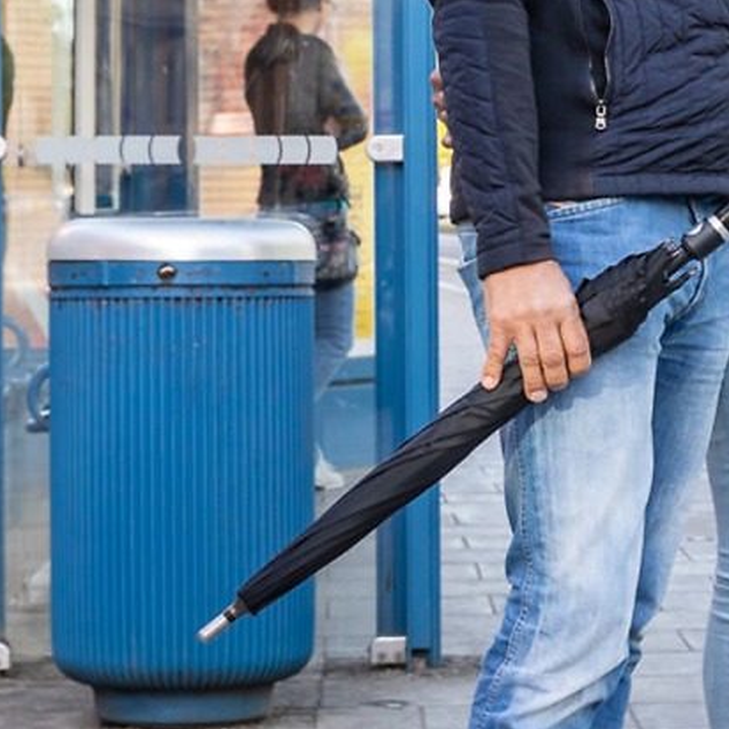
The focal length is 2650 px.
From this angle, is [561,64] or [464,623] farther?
[464,623]

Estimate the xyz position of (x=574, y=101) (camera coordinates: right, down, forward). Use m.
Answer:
(0.25, -0.32, 3.18)

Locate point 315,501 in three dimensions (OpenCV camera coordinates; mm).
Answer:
(-105, 295, 5734)

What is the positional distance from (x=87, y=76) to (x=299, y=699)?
146cm

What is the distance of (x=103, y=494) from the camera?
5301 mm

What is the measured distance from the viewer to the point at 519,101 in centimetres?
308

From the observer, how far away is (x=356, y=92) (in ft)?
19.4

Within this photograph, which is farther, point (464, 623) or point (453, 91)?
point (464, 623)

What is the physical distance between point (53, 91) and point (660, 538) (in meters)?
2.83

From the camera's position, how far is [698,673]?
616 cm

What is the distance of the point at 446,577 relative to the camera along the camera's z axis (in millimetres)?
7625

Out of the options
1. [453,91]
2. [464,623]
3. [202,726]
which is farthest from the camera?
[464,623]

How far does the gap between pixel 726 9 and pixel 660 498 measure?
0.63m

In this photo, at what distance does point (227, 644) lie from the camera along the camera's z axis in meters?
5.37

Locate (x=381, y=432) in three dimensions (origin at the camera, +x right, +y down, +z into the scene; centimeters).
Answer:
(4, 15, 599)

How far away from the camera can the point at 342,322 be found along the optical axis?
603cm

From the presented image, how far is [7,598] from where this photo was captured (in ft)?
19.8

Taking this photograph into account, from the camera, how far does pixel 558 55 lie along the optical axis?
125 inches

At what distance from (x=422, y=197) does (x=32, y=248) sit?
88 centimetres

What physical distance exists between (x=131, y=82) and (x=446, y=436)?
2919 millimetres

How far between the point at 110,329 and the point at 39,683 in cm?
107

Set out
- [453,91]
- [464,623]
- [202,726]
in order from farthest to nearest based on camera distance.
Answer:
[464,623], [202,726], [453,91]

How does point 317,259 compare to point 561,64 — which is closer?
point 561,64
